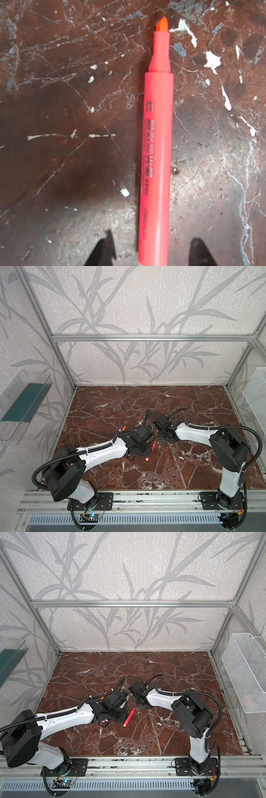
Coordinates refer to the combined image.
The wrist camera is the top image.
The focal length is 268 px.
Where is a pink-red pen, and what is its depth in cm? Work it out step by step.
Location: (156, 154)
Edges: (142, 147), (171, 148)
Apparent size = sqrt((171 - 142)**2 + (148 - 147)**2) = 29 px
Real size ~ 1.5 cm
Distance = focal length * real size / apparent size = 268 * 1.5 / 29 = 13.9 cm
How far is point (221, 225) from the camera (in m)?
0.158
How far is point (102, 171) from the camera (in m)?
0.141
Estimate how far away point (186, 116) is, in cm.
15.0
